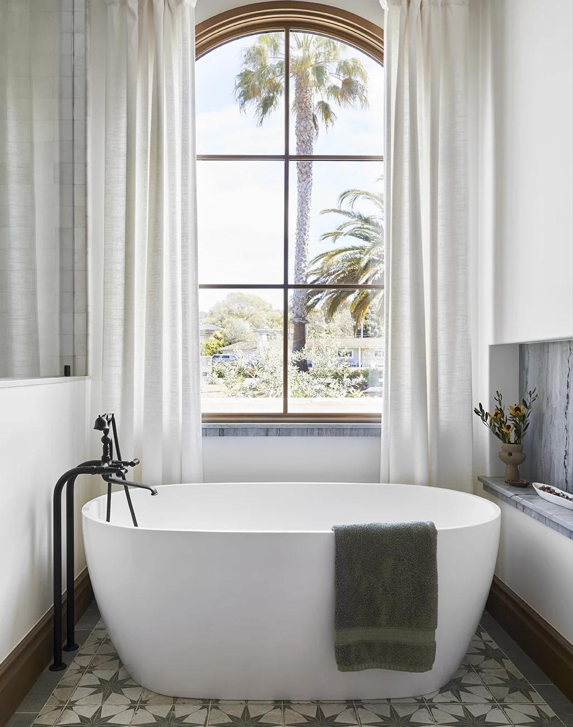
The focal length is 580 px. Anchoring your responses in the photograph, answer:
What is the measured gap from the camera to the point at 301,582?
1.89m

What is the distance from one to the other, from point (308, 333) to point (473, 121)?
1.32 meters

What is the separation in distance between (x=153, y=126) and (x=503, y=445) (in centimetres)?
217

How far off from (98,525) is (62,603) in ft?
2.32

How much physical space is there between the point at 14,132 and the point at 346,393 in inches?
74.5

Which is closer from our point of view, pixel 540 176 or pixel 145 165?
pixel 540 176

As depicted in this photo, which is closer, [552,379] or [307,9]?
[552,379]

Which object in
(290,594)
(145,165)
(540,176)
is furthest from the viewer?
(145,165)

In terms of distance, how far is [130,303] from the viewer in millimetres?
2695

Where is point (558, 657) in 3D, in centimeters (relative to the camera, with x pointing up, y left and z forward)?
(-104, -96, 205)

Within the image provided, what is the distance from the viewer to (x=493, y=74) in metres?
2.68

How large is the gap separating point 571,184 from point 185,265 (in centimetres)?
163

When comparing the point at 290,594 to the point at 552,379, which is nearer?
the point at 290,594

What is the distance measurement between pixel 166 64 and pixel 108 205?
71 cm

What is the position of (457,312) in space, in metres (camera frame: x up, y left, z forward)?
(0.24, -0.80, 2.73)

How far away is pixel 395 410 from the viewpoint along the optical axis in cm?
272

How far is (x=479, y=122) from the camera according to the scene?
2.84m

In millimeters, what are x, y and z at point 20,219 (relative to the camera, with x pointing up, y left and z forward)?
(556, 1028, 2240)

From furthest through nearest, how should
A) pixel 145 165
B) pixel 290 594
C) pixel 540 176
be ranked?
1. pixel 145 165
2. pixel 540 176
3. pixel 290 594

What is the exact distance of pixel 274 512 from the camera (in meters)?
2.71

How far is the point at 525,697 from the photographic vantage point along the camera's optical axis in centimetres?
199

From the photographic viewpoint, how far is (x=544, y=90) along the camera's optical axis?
2.20 metres

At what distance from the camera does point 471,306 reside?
9.34 ft
